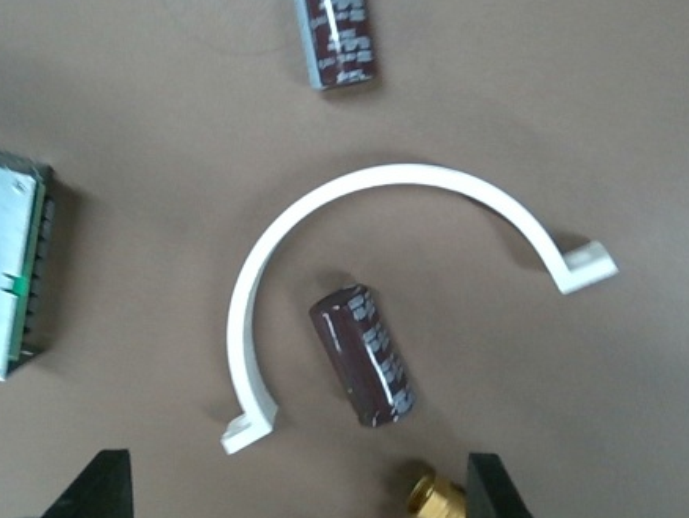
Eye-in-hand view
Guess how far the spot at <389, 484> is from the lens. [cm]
31.5
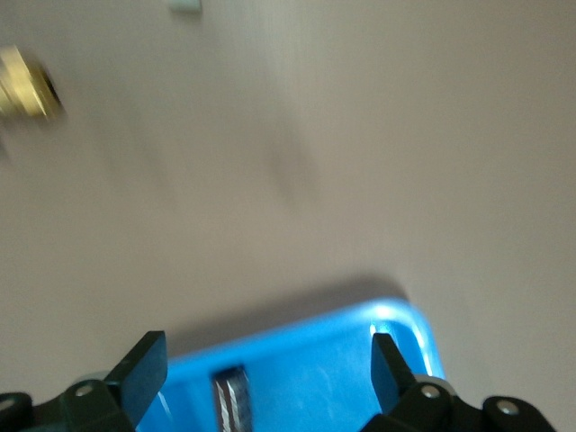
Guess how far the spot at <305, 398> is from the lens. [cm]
30.1
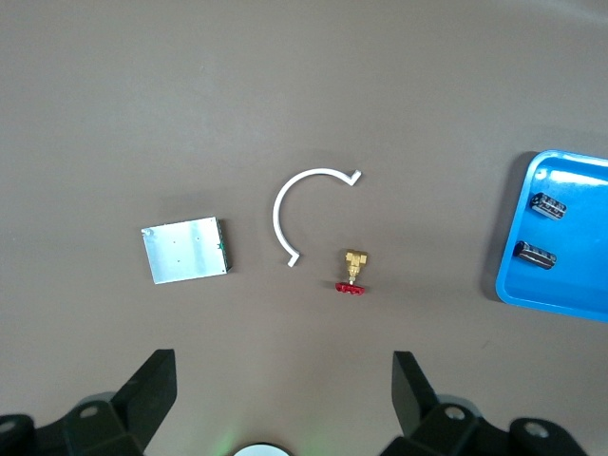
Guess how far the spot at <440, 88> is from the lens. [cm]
60.0
